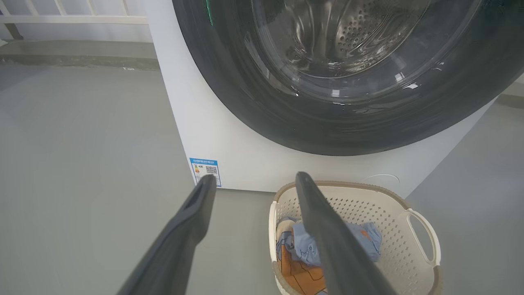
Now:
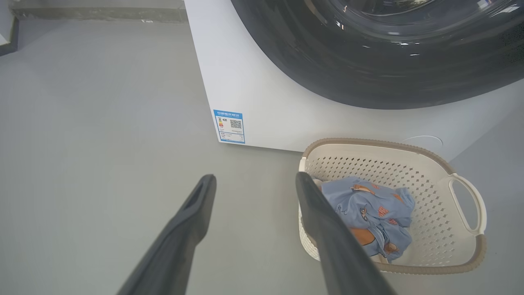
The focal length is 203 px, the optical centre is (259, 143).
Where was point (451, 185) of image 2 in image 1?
[408, 219]
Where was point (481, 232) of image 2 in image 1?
[437, 263]
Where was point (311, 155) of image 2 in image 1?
[282, 198]
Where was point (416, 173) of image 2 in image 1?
[379, 208]
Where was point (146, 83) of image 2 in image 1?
[125, 128]
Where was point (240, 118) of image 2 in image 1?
[215, 164]
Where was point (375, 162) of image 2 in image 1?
[341, 200]
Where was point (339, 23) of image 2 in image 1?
[294, 88]
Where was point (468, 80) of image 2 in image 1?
[405, 130]
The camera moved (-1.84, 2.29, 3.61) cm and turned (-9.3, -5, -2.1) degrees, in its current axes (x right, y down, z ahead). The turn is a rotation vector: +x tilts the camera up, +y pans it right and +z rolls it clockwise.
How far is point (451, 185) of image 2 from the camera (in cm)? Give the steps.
Match in image 1: (408, 219)
Lens distortion: too large to triangulate
Depth ≈ 34.9 cm
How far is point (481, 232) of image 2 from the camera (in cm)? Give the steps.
Match in image 1: (437, 263)
Lens distortion: too large to triangulate
Depth ≈ 28.3 cm
